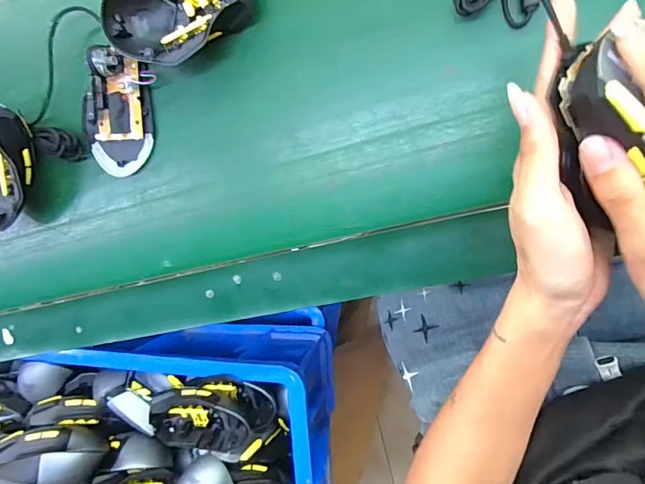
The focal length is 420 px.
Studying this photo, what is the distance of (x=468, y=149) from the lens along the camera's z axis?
30.0 centimetres

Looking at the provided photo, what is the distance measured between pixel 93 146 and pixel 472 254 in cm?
34.7

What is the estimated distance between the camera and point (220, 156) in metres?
0.364

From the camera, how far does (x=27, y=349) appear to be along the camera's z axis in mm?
476

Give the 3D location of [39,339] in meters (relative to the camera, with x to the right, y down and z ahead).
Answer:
(-0.293, 0.100, 0.467)

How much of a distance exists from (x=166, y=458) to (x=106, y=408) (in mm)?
91

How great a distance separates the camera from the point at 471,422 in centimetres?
28.0

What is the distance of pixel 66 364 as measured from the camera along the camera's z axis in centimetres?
53.8

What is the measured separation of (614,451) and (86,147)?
0.495 meters

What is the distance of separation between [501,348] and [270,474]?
0.347 metres

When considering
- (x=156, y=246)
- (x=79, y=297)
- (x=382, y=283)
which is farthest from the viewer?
(x=79, y=297)

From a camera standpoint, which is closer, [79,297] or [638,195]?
[638,195]

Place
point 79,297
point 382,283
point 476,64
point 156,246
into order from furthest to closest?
point 79,297 > point 156,246 > point 382,283 > point 476,64

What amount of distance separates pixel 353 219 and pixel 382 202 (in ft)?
0.092

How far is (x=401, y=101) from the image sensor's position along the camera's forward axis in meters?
0.310

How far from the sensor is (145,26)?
13.71 inches

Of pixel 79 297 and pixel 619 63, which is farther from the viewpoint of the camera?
pixel 79 297

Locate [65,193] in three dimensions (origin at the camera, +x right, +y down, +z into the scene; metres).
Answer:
(-0.245, -0.049, 0.419)

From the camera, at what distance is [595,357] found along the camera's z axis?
0.316m

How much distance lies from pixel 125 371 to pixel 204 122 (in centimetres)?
32.0

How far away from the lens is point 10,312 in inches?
17.88

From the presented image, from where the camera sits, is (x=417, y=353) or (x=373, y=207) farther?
(x=417, y=353)

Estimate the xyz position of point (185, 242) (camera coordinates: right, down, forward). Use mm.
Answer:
(-123, -1, 390)
